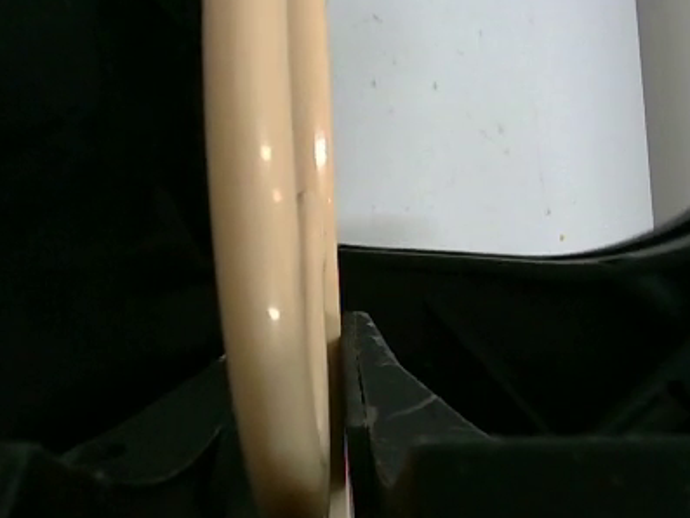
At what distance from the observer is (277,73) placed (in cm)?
6.8

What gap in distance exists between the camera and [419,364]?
0.170 meters

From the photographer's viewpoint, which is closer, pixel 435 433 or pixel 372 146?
pixel 435 433

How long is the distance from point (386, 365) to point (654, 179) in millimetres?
509

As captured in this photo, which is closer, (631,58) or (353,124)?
(353,124)

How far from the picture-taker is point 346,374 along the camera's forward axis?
0.104 m

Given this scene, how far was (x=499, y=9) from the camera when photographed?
371mm

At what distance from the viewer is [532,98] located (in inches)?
15.55

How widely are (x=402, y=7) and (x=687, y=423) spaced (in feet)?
0.741

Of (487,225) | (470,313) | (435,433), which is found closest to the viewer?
(435,433)

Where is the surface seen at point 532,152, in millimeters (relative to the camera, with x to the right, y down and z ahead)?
(109, -62, 393)

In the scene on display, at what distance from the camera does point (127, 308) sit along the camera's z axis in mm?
192

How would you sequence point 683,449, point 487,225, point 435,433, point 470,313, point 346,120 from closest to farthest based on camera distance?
1. point 683,449
2. point 435,433
3. point 470,313
4. point 346,120
5. point 487,225

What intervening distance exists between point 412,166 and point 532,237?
0.377 ft

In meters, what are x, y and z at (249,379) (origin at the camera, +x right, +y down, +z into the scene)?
(-0.010, 0.012, 0.069)

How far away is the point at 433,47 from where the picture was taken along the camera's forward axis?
324 millimetres

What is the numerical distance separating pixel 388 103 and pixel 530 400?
0.173 metres

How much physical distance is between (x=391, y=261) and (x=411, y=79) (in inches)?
6.37

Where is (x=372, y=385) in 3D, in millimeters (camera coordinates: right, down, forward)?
(4, 18, 99)

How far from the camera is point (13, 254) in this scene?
163 millimetres

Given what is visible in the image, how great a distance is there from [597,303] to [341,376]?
7.0cm

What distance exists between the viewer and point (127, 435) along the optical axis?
0.080 meters
